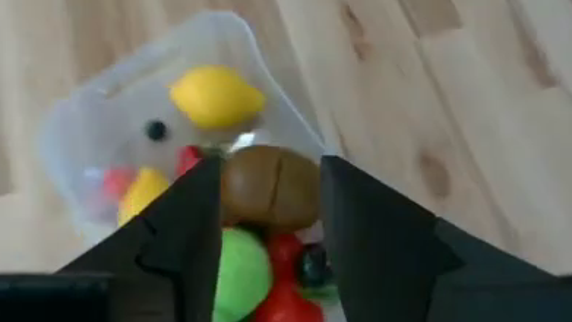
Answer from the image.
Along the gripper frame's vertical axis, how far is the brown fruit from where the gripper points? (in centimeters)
down by 8.5
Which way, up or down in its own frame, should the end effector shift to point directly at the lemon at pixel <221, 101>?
down
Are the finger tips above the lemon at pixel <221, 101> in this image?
no
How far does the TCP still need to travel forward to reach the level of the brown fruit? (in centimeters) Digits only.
14.7
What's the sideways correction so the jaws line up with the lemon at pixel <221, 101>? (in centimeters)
left by 2.0
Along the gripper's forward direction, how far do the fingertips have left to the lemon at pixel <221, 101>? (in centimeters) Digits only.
19.1
